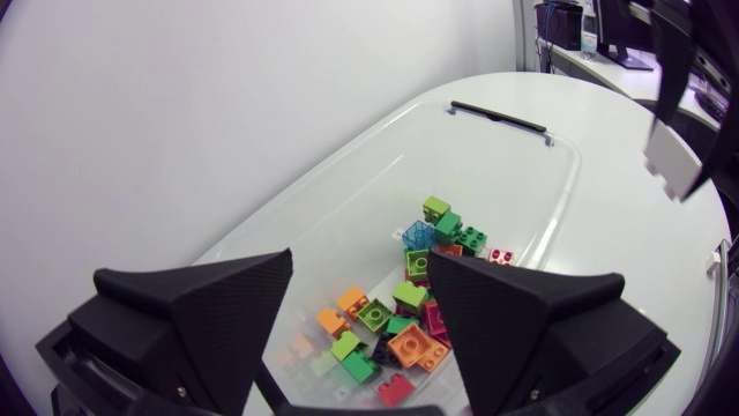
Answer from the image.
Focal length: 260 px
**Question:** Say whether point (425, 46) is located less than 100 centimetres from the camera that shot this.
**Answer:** Yes.

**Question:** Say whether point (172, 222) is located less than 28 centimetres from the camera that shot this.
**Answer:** No.

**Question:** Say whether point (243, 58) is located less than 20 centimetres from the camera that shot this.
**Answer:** No.

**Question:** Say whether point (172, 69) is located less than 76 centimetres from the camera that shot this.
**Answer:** Yes.

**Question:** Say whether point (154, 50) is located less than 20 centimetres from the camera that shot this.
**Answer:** No.

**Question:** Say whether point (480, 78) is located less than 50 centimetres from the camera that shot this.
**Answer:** No.

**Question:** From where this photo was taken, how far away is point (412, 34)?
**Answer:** 61.5 centimetres.

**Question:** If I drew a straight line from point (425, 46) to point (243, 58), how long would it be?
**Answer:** 51.5 centimetres.

